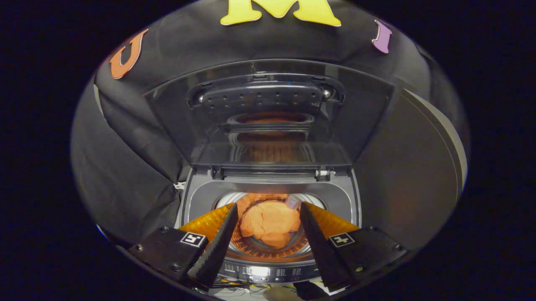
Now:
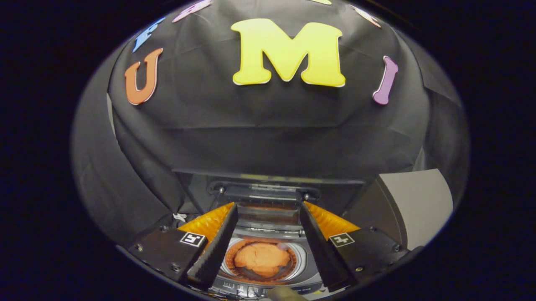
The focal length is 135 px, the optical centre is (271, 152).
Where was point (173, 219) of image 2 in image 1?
[175, 190]
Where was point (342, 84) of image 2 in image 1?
[339, 25]
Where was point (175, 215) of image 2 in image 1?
[175, 184]
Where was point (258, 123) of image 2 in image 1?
[250, 56]
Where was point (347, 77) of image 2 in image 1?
[342, 21]
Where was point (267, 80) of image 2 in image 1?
[257, 18]
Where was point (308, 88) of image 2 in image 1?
[303, 24]
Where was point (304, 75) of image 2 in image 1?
[296, 13]
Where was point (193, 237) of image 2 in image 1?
on the gripper
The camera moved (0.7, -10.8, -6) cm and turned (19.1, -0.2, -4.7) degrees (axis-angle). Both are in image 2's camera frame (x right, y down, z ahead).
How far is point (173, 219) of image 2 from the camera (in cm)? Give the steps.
Match in image 1: (175, 190)
Lens distortion: too large to triangulate
Estimated depth ≈ 80.5 cm
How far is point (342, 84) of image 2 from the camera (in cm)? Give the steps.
Match in image 1: (339, 25)
Lens distortion: too large to triangulate
Estimated depth ≈ 35.2 cm
